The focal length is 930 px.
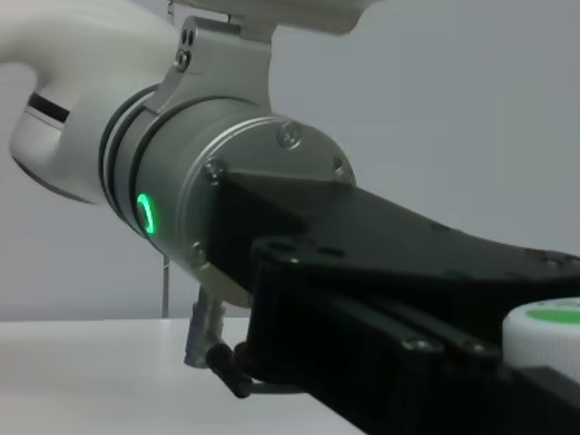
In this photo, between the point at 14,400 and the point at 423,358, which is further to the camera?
the point at 14,400

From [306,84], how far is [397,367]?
595 millimetres

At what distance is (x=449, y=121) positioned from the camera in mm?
756

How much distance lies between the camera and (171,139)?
11.05 inches

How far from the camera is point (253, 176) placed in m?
0.26

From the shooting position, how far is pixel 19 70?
0.70 meters

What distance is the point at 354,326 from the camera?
6.40 inches

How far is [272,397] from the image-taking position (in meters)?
0.65

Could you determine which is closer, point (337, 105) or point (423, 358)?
point (423, 358)

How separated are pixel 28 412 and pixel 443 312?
1.610 feet

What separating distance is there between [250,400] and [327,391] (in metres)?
0.48

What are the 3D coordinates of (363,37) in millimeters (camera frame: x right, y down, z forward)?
(57, -142, 727)

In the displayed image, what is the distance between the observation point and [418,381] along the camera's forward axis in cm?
15.0

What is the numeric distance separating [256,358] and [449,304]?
38 millimetres

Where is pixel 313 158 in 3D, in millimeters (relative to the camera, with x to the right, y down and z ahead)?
(7, -18, 277)

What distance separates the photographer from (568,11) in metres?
0.74

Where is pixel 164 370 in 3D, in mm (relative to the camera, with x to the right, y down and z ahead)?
(-89, 109, 682)

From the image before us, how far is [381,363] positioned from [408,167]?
61.8 cm

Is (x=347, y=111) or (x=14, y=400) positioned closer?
(x=14, y=400)

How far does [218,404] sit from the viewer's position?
25.05 inches

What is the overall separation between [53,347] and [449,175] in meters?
0.34

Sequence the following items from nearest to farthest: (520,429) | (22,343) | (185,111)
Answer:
(520,429)
(185,111)
(22,343)

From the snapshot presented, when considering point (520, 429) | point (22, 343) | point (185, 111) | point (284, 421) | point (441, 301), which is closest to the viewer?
point (520, 429)
